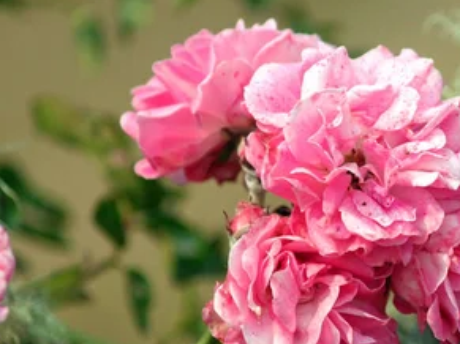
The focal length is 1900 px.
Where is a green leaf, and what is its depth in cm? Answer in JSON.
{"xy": [79, 127], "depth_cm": 75.0}
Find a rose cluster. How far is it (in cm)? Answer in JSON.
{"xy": [337, 198], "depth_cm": 48.0}
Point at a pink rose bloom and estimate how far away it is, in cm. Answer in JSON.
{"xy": [361, 149], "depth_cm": 48.7}
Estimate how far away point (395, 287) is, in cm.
49.4
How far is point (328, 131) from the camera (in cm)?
48.2
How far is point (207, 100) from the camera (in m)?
0.512
